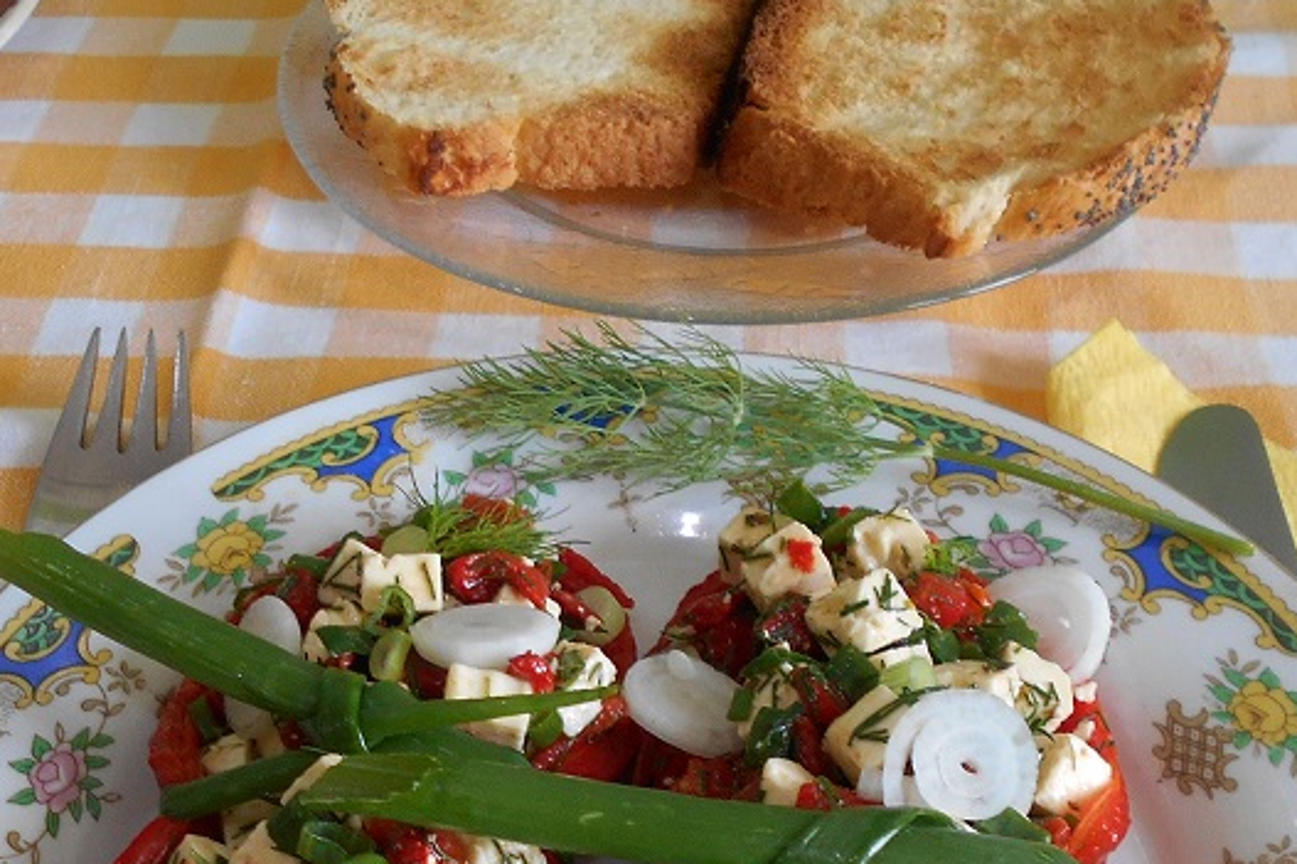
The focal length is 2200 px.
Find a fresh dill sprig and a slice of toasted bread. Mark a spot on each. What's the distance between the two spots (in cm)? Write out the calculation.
Fresh dill sprig: at (714, 424), depth: about 39.2 cm
Slice of toasted bread: at (973, 84), depth: about 47.6 cm
Difference across the image: about 10.5 cm
Depth difference = 47.6 - 39.2 = 8.4 cm
Straight-line distance = sqrt(difference across the image^2 + depth difference^2) = sqrt(10.5^2 + 8.4^2) = 13.4 cm
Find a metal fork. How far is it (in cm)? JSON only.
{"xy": [60, 505], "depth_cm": 40.1}
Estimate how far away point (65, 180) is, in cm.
48.8
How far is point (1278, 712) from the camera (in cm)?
34.9
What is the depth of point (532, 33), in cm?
48.6
